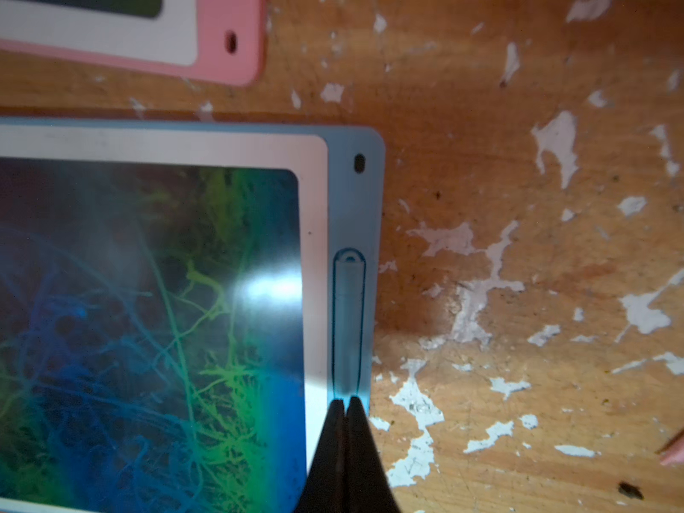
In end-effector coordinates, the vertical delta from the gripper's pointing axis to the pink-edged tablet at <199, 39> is 10 cm up.
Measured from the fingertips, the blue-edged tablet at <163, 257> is 8 cm away.
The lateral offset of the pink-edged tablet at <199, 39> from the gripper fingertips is 4 cm to the left.
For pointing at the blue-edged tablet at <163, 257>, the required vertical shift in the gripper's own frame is up.
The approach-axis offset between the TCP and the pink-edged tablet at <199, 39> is 3 cm.
